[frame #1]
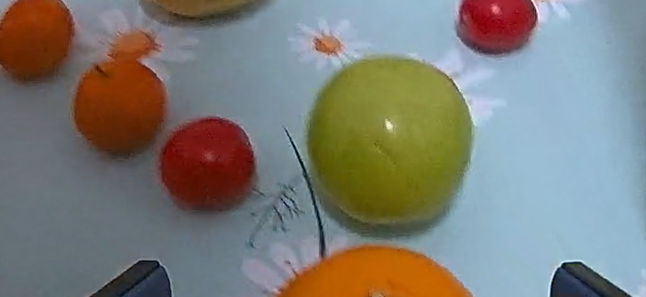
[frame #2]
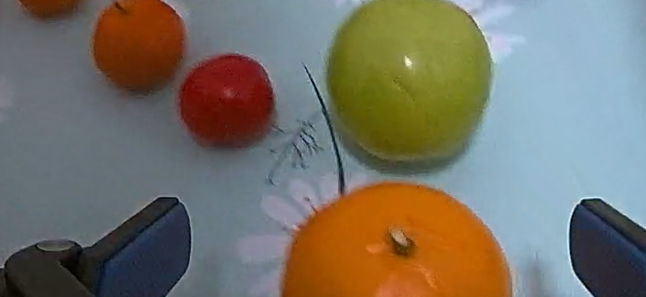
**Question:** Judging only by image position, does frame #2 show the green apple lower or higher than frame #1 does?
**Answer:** Higher.

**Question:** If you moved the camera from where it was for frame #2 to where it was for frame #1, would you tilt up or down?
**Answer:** Up.

